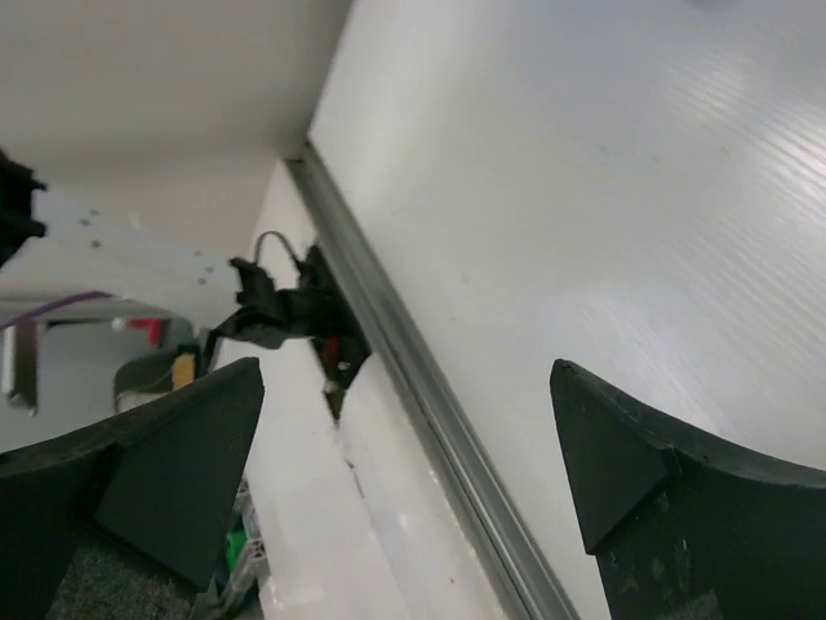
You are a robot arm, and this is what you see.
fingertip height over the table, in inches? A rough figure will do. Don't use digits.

Eight inches.

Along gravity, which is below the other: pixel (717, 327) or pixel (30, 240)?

Pixel (717, 327).

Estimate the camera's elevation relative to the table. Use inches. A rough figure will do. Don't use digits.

Twelve inches.

